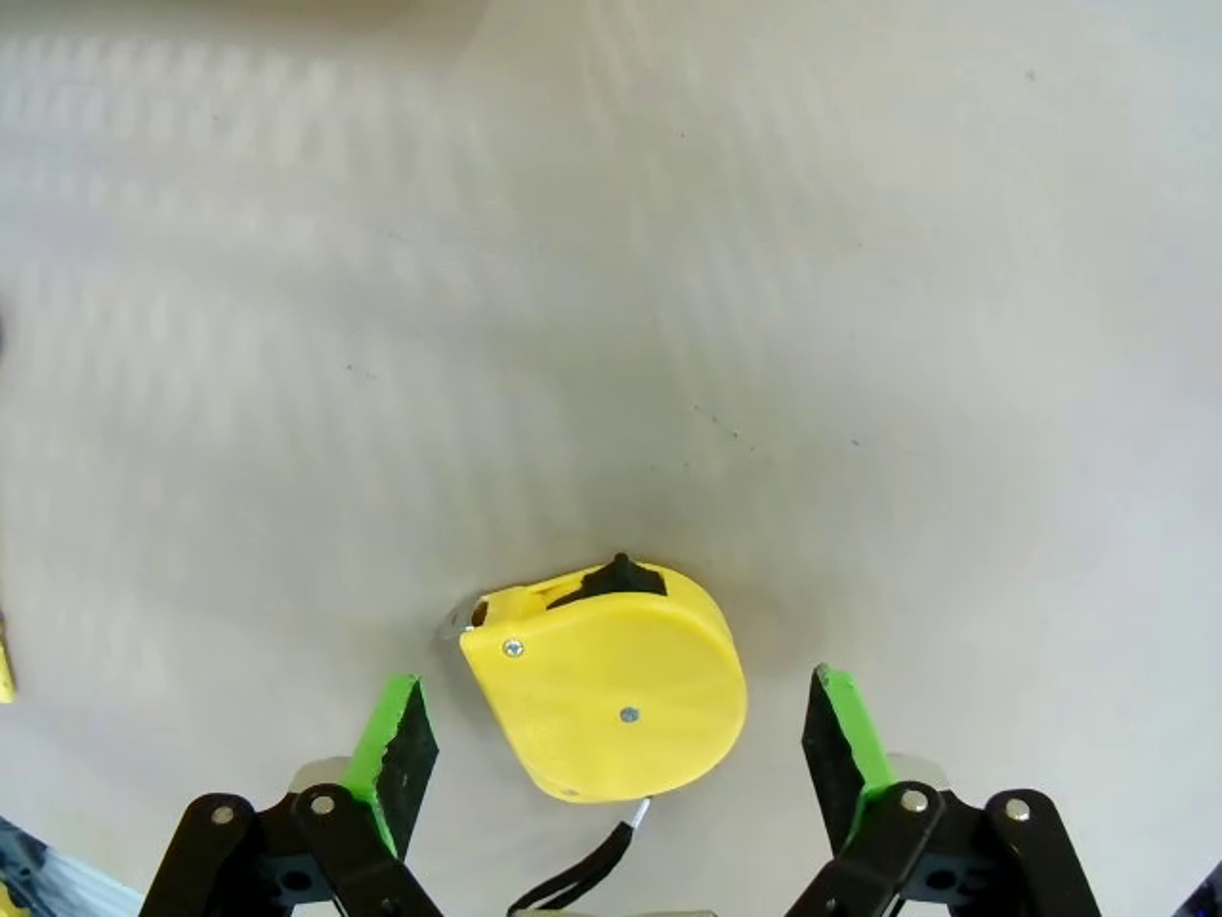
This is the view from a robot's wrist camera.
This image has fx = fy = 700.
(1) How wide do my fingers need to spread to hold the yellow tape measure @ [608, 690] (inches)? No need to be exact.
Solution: 2 in
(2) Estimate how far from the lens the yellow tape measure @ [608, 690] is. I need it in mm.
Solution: 146 mm
